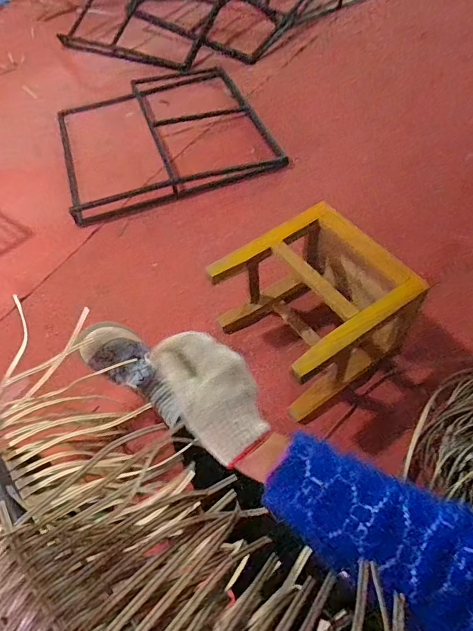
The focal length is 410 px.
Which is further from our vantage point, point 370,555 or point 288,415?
point 288,415

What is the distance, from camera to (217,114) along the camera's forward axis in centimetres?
137.4

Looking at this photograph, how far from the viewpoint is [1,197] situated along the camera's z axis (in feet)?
4.064

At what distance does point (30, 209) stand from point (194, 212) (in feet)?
1.633

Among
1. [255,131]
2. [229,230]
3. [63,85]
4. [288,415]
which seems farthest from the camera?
[63,85]

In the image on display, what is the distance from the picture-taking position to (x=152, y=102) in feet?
4.815

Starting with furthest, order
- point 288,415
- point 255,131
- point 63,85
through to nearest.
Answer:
point 63,85, point 255,131, point 288,415

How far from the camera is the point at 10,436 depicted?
557 millimetres

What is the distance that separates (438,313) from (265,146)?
70.6 cm

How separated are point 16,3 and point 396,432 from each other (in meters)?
2.728

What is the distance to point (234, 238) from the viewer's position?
1.024 metres

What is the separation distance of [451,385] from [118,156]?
43.91 inches

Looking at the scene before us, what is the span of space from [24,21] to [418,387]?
2407 millimetres

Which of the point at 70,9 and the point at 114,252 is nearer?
the point at 114,252

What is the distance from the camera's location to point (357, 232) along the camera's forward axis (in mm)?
752

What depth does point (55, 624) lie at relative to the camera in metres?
0.304

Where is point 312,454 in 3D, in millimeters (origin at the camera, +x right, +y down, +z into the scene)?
(65, 118, 349)

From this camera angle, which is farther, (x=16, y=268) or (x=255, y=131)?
(x=255, y=131)

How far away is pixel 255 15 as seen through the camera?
1.711 meters

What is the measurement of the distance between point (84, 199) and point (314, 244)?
69.6 cm

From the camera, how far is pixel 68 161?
4.272ft

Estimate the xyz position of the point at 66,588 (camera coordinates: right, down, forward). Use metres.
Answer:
(-0.135, 0.217, 0.328)

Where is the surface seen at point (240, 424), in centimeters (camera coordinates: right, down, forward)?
(0.4, 9.3, 35.2)
